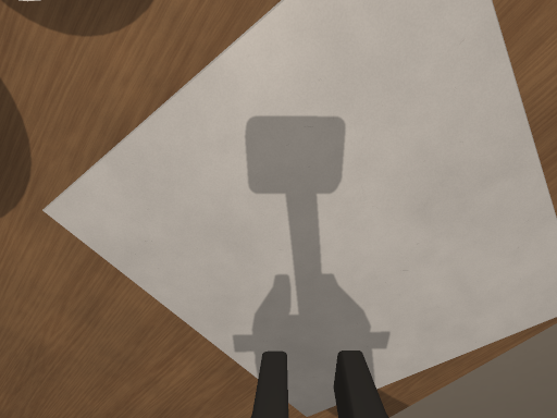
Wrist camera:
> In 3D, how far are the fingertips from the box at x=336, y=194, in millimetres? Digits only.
82
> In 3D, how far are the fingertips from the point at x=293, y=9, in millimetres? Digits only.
135
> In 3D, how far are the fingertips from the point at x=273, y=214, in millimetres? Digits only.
76
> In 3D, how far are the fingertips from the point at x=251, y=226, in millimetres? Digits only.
77
